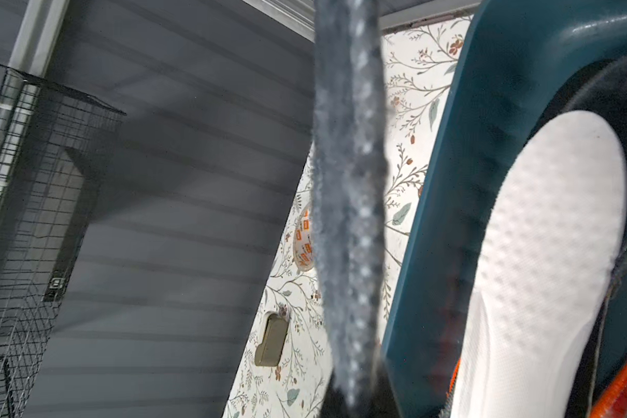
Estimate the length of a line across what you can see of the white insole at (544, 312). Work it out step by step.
True span ~ 6.4 cm
Edges: (472, 292), (591, 325)
Span in pixels = sqrt((591 - 472)**2 + (325 - 292)**2) = 123 px
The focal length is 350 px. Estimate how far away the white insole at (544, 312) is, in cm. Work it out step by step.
Distance = focal length * true span / span in pixels = 350 * 6.4 / 123 = 18.2 cm
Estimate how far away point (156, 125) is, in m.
0.531
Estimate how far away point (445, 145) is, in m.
0.242
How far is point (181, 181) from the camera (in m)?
0.563
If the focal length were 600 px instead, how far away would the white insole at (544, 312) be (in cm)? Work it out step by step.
Distance = focal length * true span / span in pixels = 600 * 6.4 / 123 = 31.2 cm
